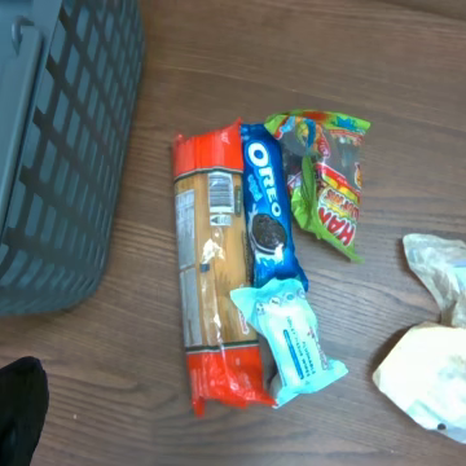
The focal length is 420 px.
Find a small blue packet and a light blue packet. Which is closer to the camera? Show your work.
Small blue packet: at (266, 199), depth ≈ 44.8 cm
Light blue packet: at (275, 306), depth ≈ 40.6 cm
Compare the depths: 40.6 < 44.8
Answer: light blue packet
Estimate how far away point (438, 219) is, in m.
0.483
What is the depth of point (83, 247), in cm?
36.1
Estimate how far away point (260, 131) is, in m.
0.469
